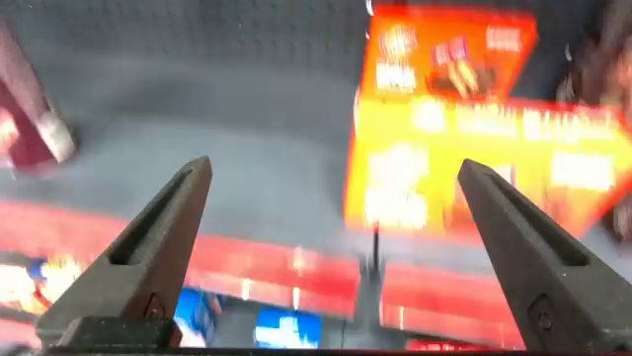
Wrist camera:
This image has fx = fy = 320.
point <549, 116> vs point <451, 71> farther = Point <451, 71>.
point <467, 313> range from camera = 8.8 inches.
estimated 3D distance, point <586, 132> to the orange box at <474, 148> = 2.8 inches.
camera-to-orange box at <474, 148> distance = 8.2 inches.
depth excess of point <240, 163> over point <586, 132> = 4.8 inches.
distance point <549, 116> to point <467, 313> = 5.7 inches.
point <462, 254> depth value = 9.8 inches.
